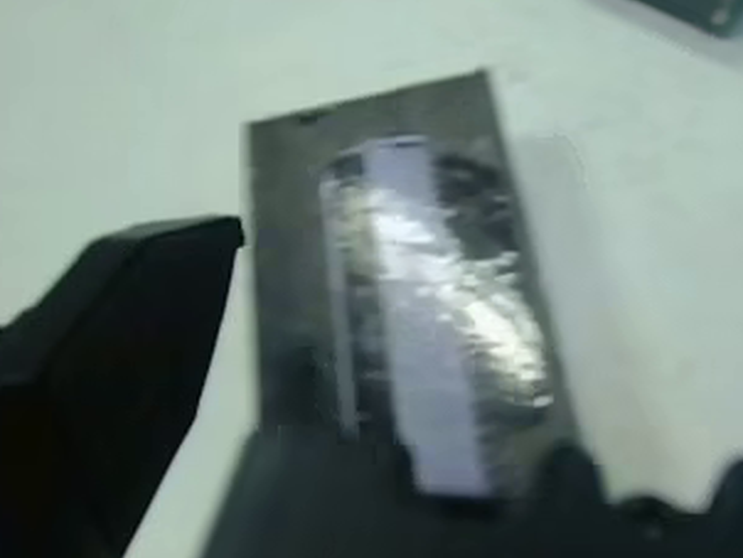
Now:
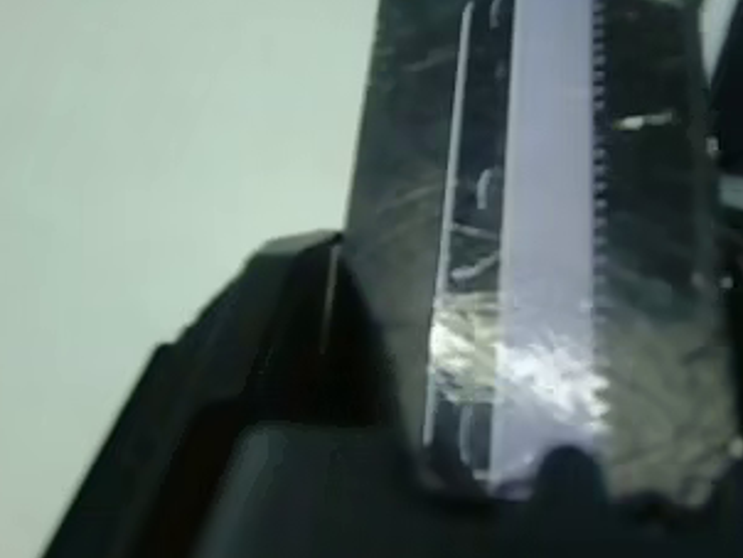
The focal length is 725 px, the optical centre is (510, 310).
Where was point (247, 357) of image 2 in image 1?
on the gripper
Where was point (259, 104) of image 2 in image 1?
out of view
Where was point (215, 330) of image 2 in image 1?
on the gripper
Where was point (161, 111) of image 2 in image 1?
out of view
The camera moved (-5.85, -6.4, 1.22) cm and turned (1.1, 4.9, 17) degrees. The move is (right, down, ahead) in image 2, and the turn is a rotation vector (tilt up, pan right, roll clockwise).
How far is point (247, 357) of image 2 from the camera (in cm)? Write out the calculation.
Match in image 1: it moves with the camera, so can't triangulate
Estimated depth ≈ 8.1 cm
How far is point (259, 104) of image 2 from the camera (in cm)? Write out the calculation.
Match in image 1: out of view, so can't triangulate
Estimated depth ≈ 21.7 cm
